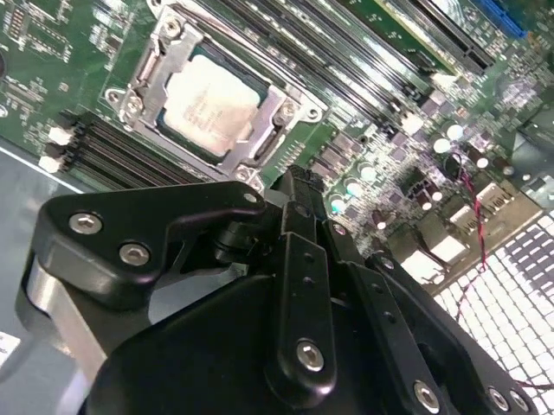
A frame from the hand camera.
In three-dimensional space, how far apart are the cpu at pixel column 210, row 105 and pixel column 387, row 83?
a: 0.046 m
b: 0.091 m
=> b
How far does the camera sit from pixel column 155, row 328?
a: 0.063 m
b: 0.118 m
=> a
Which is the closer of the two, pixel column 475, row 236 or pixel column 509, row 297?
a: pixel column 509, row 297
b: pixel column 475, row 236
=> a
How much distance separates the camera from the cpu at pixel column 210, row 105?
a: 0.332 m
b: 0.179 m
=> b
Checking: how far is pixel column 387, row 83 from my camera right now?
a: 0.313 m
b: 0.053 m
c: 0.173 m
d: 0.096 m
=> c
